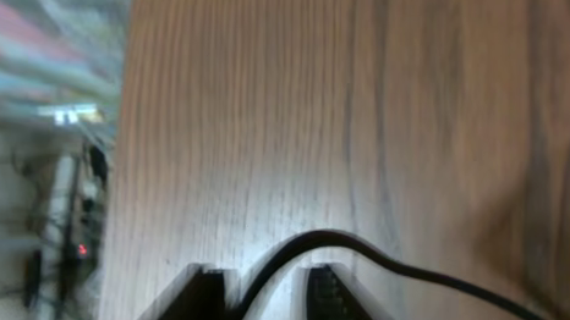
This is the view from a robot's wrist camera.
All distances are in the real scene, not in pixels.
Point [405, 276] and point [327, 77] sit about 11.5 cm from each other.
From the lens, point [532, 92] is about 18.8 cm away.
Comparing point [356, 213] and point [532, 257], the smaller distance from the camera belongs to point [532, 257].
Of point [405, 276] and point [141, 159], the camera is farther from point [141, 159].
